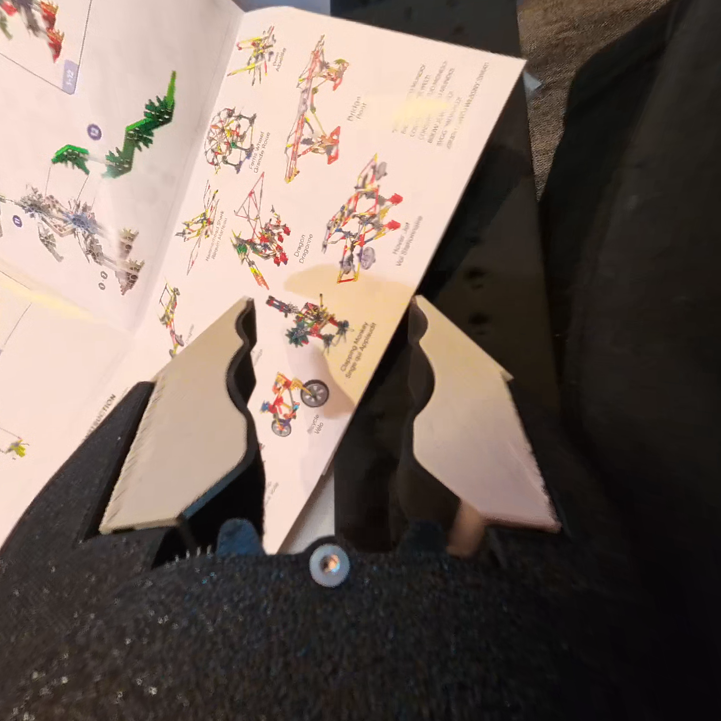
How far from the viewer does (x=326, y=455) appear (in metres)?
0.184

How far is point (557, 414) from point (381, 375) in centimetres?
7.4

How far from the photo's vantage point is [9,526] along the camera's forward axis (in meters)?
0.219

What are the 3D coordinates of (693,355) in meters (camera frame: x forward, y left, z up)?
(0.091, -0.080, 0.002)

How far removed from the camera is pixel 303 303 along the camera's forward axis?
0.590 feet

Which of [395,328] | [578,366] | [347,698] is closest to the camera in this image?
[347,698]

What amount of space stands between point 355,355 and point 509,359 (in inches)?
2.65

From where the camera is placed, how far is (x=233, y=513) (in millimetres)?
70

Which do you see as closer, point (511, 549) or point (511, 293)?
point (511, 549)

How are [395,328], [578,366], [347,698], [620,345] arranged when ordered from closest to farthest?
1. [347,698]
2. [620,345]
3. [578,366]
4. [395,328]

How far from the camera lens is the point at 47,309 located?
227 mm

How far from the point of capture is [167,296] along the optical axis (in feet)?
0.715

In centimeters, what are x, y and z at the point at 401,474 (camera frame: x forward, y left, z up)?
(8.0, -0.9, -2.5)

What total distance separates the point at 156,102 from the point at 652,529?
274 millimetres

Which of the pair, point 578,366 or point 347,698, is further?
point 578,366

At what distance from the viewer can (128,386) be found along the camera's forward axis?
23.0 centimetres

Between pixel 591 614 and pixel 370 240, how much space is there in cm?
14.3

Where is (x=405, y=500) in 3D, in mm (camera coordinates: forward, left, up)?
(81, -9, -30)

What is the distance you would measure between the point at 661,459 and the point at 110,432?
14.3 cm

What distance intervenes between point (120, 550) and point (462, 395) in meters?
0.074

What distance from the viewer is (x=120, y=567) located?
5.4 centimetres

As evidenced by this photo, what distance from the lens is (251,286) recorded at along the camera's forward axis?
194 millimetres

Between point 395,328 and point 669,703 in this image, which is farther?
point 395,328
